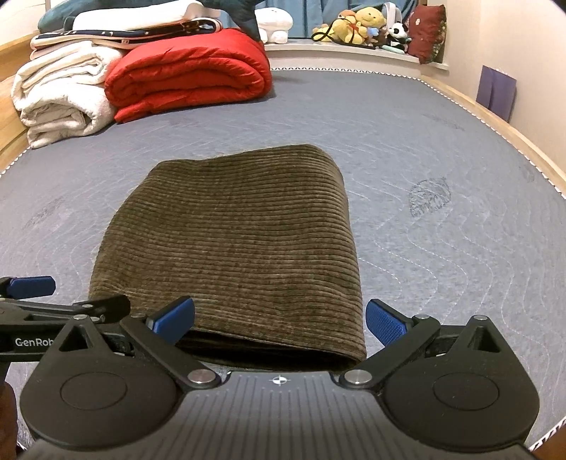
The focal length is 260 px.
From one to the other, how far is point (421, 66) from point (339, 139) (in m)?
1.27

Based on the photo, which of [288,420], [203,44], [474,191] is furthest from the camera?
[203,44]

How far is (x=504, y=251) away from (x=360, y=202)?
0.796 ft

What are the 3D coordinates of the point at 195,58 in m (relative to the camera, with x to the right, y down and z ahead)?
(-0.263, -0.544, 0.600)

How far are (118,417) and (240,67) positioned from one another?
82.3 cm

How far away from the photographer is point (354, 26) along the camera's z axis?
1.11m

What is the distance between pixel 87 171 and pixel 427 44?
1.70 meters

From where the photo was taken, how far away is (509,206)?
0.38m

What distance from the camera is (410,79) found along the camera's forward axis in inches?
45.69

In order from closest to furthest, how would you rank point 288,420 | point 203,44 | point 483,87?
point 288,420 → point 203,44 → point 483,87

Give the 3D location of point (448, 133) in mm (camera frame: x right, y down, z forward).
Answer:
(446, -307, 586)

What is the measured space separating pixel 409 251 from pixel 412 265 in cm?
2.2

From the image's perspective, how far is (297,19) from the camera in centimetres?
136.9

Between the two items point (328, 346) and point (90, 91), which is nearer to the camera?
point (328, 346)

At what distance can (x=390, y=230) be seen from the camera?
0.33 meters

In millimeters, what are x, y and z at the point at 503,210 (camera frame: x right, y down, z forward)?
(399, -64, 366)

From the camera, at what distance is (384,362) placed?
0.07 meters

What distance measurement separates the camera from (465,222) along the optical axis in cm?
34.2

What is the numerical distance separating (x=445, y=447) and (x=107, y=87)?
3.231ft

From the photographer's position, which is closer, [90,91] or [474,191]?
[474,191]

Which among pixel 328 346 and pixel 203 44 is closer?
pixel 328 346

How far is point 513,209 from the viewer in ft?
1.21

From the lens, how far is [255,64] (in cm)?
65.6
